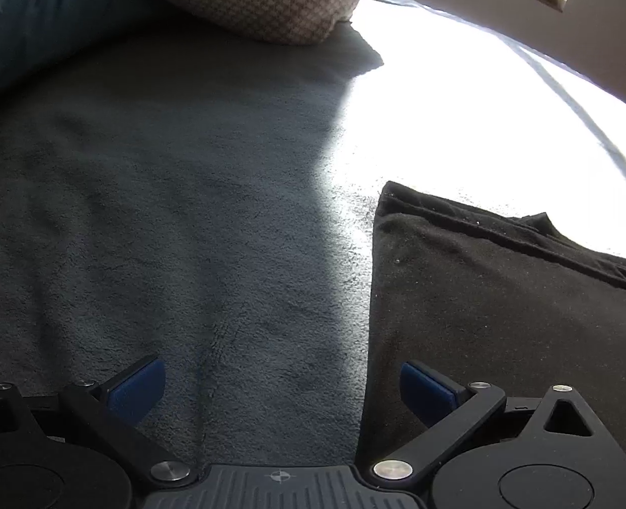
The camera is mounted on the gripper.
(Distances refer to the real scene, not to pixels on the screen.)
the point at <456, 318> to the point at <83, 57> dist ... 20.2 inches
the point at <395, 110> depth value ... 14.6 inches
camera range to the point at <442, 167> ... 12.5 inches
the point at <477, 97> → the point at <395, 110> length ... 6.5 inches
